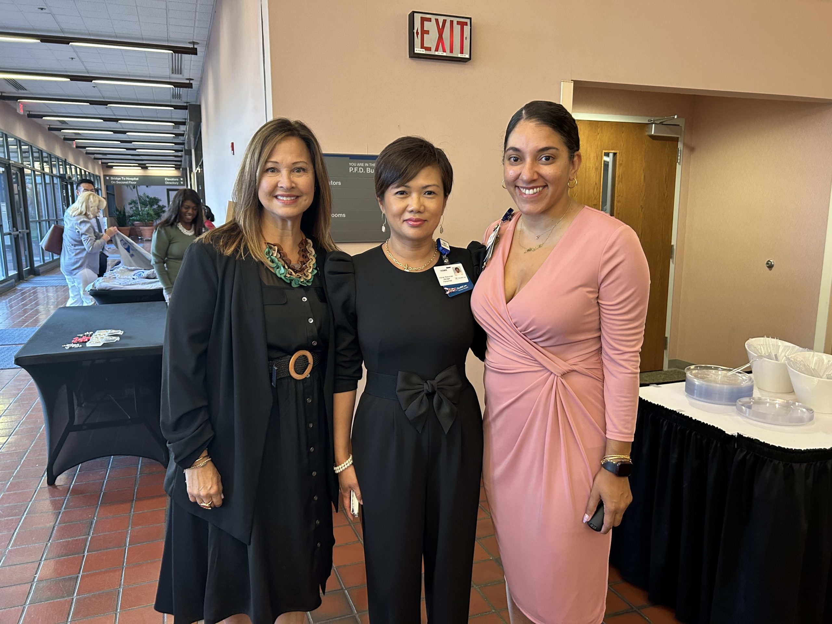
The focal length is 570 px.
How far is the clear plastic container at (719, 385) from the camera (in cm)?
243.4
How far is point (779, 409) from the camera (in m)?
2.211
